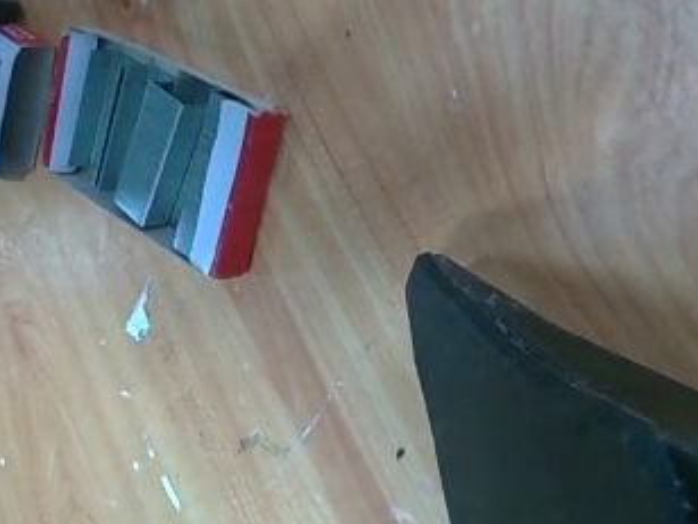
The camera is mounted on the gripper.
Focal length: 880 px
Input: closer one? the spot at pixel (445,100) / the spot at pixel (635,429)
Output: The spot at pixel (635,429), by the look of it.
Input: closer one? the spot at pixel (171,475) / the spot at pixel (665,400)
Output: The spot at pixel (665,400), by the look of it.
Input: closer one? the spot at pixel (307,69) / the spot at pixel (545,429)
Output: The spot at pixel (545,429), by the look of it.
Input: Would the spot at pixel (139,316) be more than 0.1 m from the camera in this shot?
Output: Yes
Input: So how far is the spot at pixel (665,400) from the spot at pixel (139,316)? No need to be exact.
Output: Somewhere around 0.15 m.
